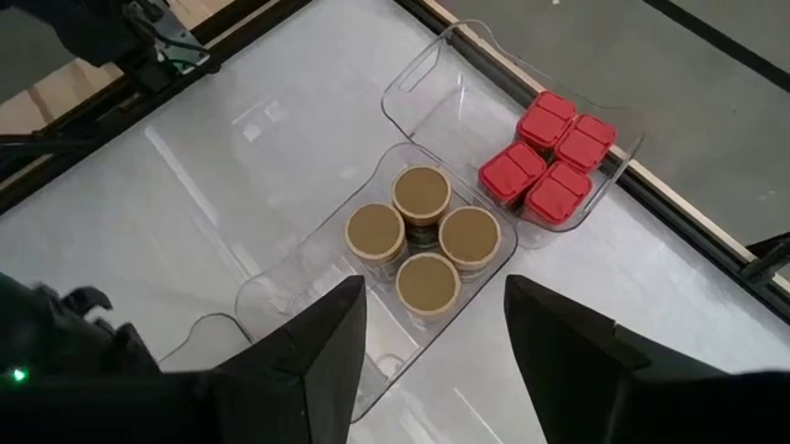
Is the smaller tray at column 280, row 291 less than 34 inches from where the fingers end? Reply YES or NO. YES
